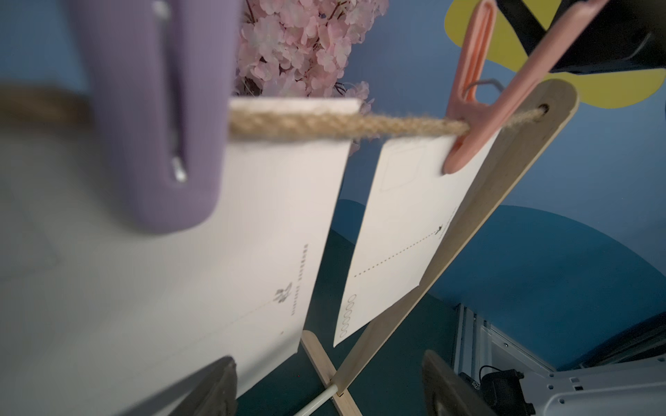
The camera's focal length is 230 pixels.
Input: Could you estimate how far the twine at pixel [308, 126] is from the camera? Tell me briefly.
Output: Roughly 6cm.
